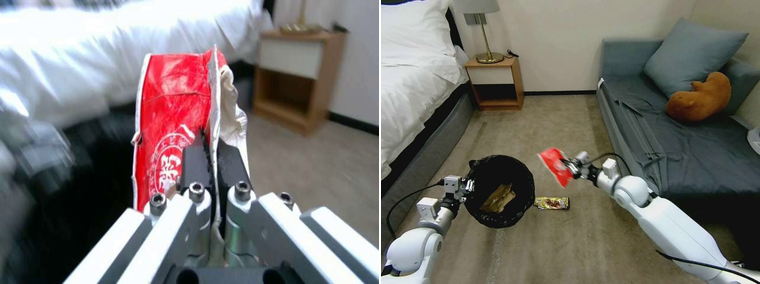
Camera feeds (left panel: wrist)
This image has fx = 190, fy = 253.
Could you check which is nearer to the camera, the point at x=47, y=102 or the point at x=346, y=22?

Closer: the point at x=47, y=102

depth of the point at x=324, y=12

I'd say 120.9 cm.

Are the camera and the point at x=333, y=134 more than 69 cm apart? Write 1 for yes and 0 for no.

1

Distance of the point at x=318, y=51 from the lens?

Estimated at 102.3 cm.

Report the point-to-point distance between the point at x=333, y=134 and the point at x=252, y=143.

Around 53.1 cm, point to point.

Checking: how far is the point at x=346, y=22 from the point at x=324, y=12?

Roughly 13.7 cm in a straight line.

